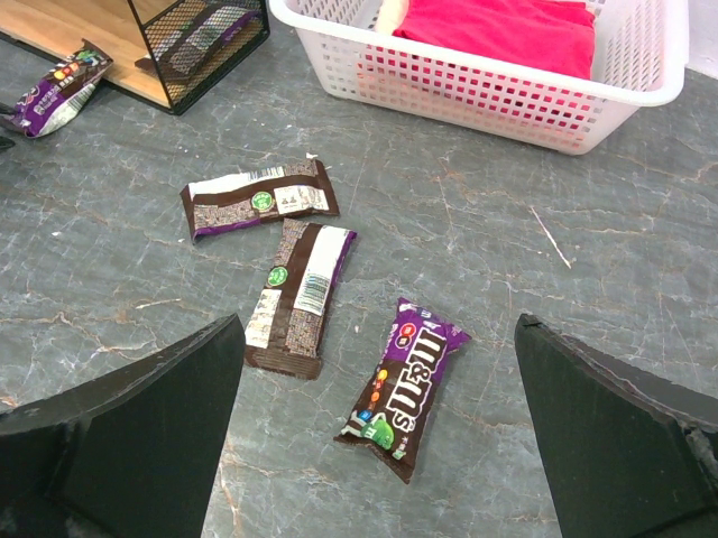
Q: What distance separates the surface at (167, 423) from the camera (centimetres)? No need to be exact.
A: 10 centimetres
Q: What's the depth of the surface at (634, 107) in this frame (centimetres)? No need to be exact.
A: 37 centimetres
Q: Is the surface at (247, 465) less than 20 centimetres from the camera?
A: no
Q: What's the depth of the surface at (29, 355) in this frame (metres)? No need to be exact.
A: 0.36 metres
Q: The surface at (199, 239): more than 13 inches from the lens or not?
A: yes
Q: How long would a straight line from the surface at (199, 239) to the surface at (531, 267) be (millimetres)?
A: 279 millimetres
